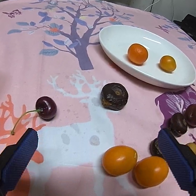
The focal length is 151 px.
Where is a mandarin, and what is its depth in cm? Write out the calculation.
Location: (138, 53)
Endpoints: (127, 49), (147, 59)
Size in the image = sqrt((147 - 127)^2 + (59 - 49)^2) = 22 px
Physical size ≈ 4.5 cm
Depth = focal length * physical size / size in the image = 151 * 4.5 / 22 = 30.9 cm
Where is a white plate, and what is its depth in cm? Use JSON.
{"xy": [180, 79], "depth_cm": 31.4}
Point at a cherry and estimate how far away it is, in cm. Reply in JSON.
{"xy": [46, 108], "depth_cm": 17.9}
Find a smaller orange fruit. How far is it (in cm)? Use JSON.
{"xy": [167, 63], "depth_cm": 31.0}
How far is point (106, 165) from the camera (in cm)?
14.2
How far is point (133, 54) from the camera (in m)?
0.30
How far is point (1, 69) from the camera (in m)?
0.23
